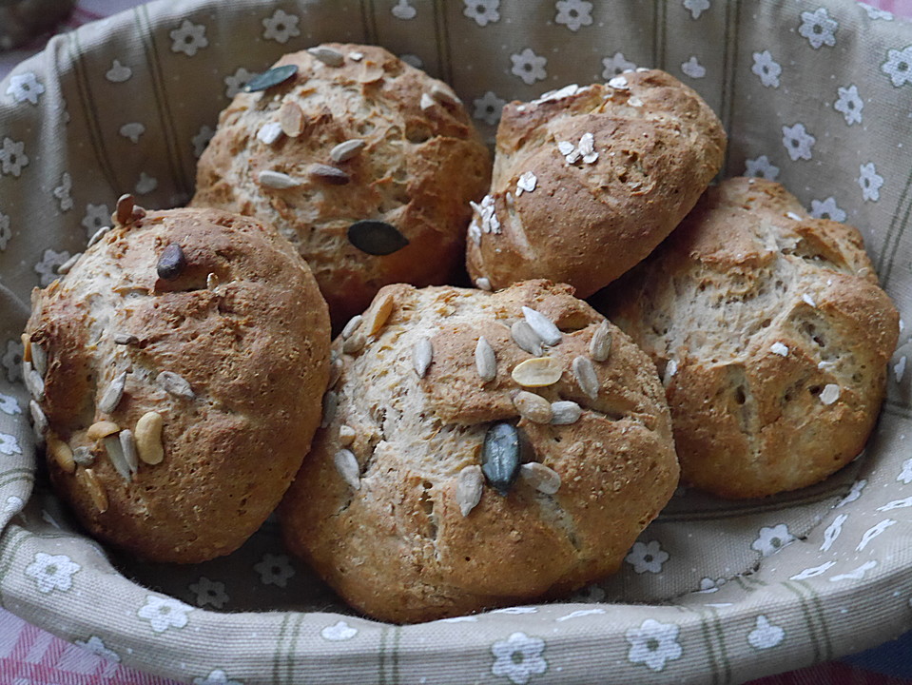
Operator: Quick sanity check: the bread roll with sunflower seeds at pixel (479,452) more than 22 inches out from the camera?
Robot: No
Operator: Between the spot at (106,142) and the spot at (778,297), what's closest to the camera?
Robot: Of the two, the spot at (106,142) and the spot at (778,297), the one nearest the camera is the spot at (778,297).
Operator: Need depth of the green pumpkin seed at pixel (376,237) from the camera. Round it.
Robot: In camera coordinates, the green pumpkin seed at pixel (376,237) has a depth of 13 inches.
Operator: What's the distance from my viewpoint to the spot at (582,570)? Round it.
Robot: Measured from the camera, the spot at (582,570) is 11 inches away.
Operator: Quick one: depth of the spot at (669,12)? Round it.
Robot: Along the camera's viewing axis, the spot at (669,12) is 14 inches out.
